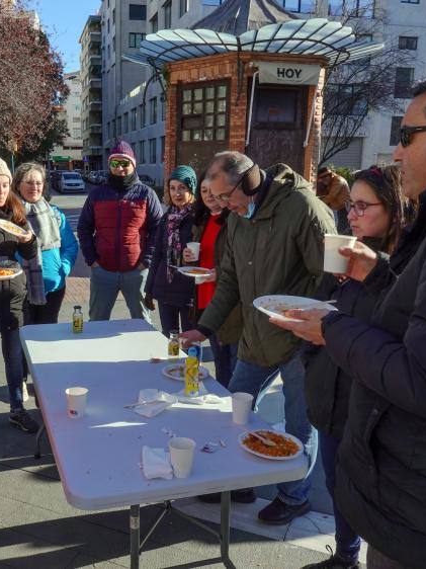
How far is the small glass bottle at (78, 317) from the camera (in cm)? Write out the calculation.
Endpoints: (77, 305), (77, 333)
True size ≈ 19.6 cm
Size in the image = 333 - 305 = 28 px
Focal length ≈ 510 px
Distance = focal length × true size / size in the image = 510 × 19.6 / 28 = 357.0 cm
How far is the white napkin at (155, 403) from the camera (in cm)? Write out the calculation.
Endpoints: (136, 402), (175, 402)
True size ≈ 18.1 cm
Size in the image = 175 - 136 = 39 px
Distance = focal length × true size / size in the image = 510 × 18.1 / 39 = 236.7 cm
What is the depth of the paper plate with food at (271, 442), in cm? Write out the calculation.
Endpoints: (240, 439), (303, 452)
True size ≈ 25.4 cm
Size in the image = √((303 - 240)² + (452 - 439)²) = 64 px
Distance = focal length × true size / size in the image = 510 × 25.4 / 64 = 202.4 cm
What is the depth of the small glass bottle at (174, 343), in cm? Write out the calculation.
Endpoints: (175, 330), (173, 357)
True size ≈ 15.4 cm
Size in the image = √((175 - 173)² + (357 - 330)²) = 27 px
Distance = focal length × true size / size in the image = 510 × 15.4 / 27 = 290.9 cm
